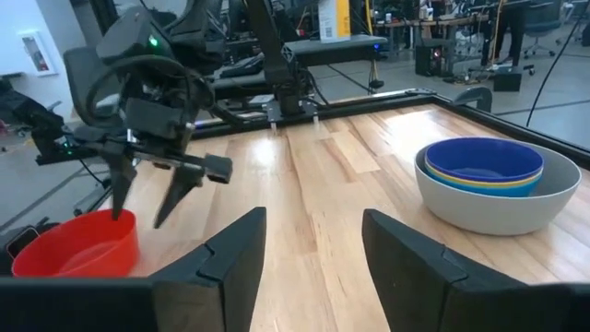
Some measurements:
Input: To bring the dark blue bowl at x=484, y=160 to the middle of the view, should the viewport pan right or left?
Output: Right
Input: With col = 1 - int(2 * x / width), which index would the red bowl at x=88, y=247 get, column 1 or column 0?
Output: Column 1
